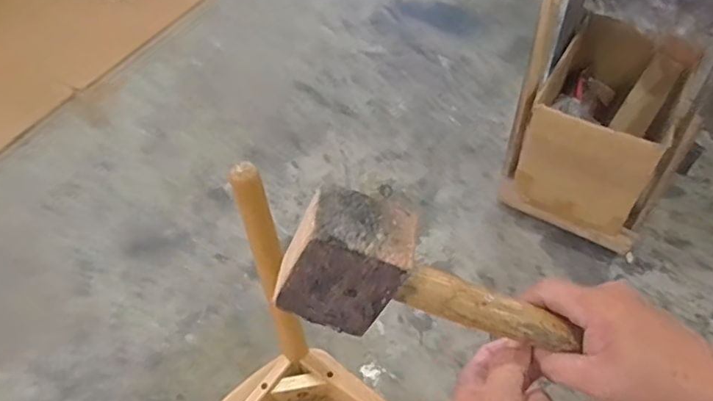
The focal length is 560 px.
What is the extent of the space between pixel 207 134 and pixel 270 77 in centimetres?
34.8

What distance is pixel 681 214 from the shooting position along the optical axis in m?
1.649

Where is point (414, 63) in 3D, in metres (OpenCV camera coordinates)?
(0.228, -0.531, 2.172)

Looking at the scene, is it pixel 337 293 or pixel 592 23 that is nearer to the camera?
pixel 337 293

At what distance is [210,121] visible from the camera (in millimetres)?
2073

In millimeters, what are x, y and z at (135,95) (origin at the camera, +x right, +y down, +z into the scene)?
(-848, -402, 2180)

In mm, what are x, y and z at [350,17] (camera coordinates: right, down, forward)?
(-22, -768, 2358)

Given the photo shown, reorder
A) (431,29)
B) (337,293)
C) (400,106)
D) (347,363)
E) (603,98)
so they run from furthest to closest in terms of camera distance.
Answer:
(431,29)
(400,106)
(603,98)
(347,363)
(337,293)

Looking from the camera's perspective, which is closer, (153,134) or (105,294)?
(105,294)

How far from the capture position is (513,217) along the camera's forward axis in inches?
66.19

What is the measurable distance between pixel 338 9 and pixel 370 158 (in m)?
0.845

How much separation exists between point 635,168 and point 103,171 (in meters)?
1.609

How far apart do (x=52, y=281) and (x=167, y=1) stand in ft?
4.691

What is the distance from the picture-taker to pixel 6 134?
2.027 m

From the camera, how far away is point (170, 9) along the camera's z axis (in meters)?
2.491

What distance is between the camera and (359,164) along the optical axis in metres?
1.882

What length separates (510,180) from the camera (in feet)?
5.077

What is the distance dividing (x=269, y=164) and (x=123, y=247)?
1.735ft

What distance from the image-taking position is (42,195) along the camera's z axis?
71.14 inches

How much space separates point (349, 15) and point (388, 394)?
1601 millimetres

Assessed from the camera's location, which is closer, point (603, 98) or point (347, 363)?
point (347, 363)

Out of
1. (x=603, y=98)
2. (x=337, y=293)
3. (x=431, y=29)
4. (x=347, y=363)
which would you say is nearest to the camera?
(x=337, y=293)

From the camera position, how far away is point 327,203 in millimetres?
323
